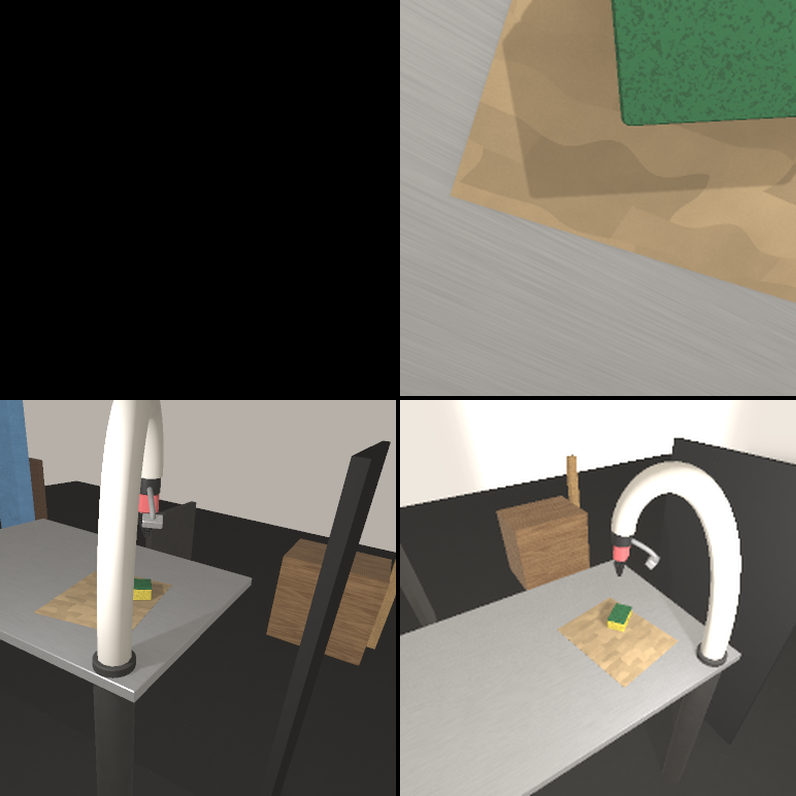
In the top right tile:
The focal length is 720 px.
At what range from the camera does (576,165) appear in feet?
0.912

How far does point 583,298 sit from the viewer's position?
0.318 meters

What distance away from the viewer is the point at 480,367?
0.346m

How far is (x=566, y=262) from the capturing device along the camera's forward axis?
30.7 cm

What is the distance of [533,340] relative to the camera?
1.097 feet
